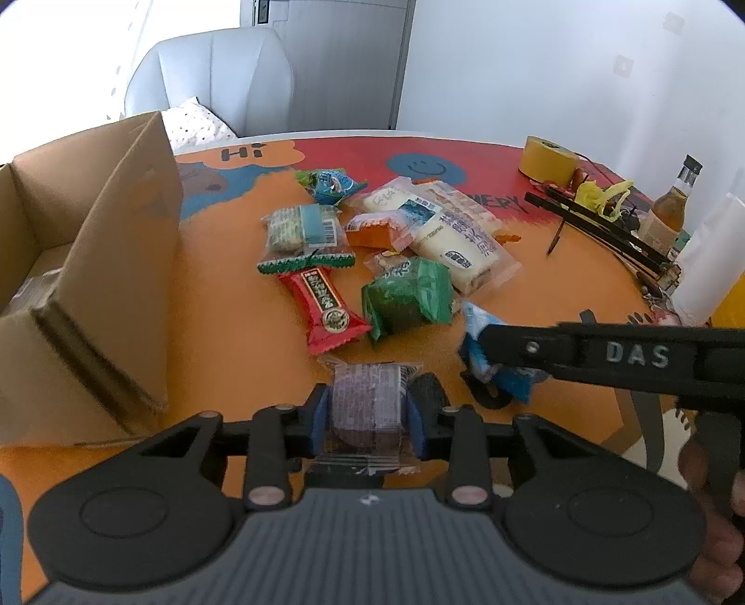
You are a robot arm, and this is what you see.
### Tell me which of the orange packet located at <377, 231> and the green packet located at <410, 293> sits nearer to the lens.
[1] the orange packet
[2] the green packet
[2] the green packet

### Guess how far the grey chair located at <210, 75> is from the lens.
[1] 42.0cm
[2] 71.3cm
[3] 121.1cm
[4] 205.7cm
[2] 71.3cm

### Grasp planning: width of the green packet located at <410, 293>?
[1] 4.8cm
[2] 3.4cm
[2] 3.4cm

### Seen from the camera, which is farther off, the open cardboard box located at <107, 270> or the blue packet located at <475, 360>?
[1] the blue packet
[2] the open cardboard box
[1] the blue packet

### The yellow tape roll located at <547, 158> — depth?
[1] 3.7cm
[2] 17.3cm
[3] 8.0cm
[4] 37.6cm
[4] 37.6cm

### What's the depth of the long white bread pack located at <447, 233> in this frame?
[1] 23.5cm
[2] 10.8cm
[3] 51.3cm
[1] 23.5cm

